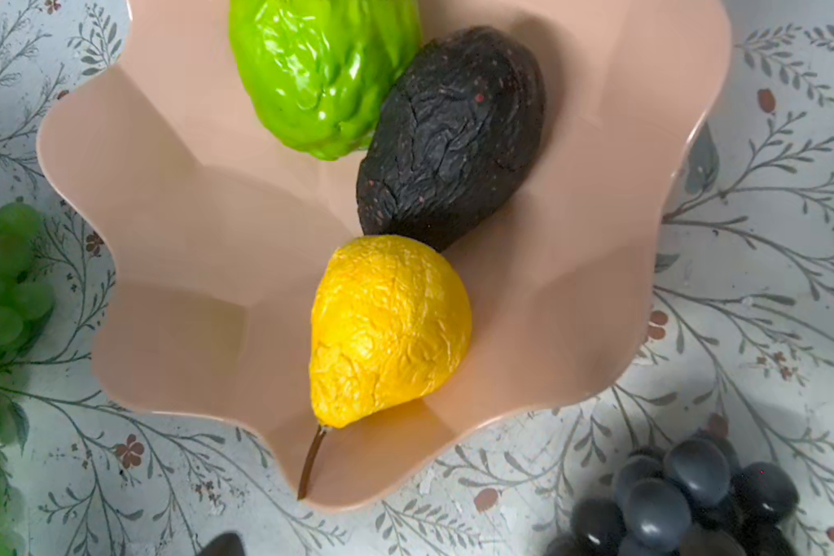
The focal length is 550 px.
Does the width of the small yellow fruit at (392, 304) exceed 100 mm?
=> No.
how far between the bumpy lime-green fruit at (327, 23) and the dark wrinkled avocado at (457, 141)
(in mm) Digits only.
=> 58
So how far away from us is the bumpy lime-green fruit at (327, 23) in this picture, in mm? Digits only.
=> 187
